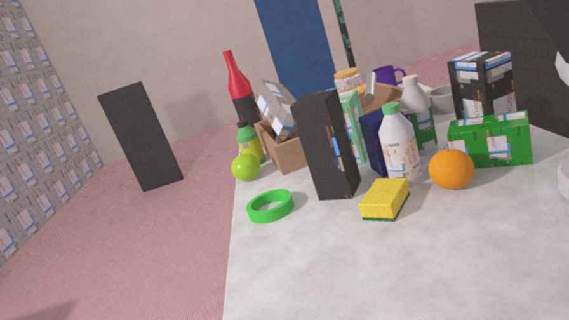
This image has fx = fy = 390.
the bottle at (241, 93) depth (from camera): 128.3cm
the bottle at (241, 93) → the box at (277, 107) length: 31.0cm
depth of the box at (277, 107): 101.1cm
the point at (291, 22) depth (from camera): 251.4cm
